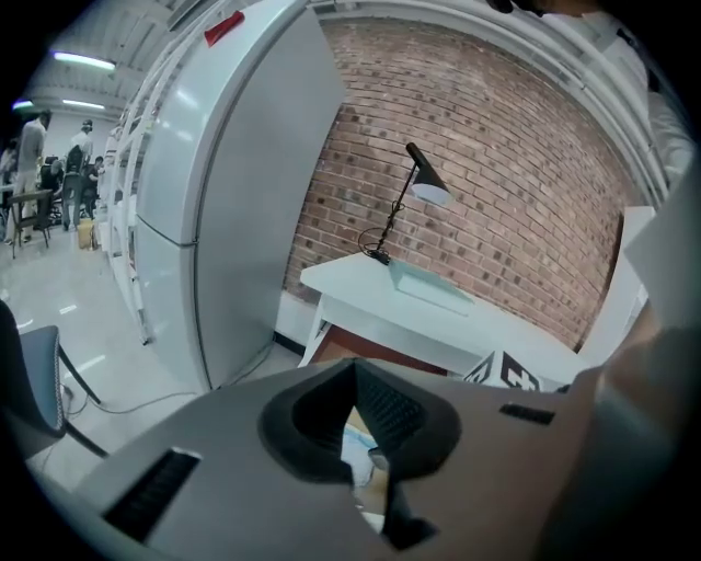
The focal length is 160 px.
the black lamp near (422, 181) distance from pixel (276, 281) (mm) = 758
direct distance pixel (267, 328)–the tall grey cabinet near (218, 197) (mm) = 734
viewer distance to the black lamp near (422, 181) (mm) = 474
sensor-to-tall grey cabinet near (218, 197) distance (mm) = 330
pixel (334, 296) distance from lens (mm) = 215
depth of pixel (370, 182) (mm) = 708
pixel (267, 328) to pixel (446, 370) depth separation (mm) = 558
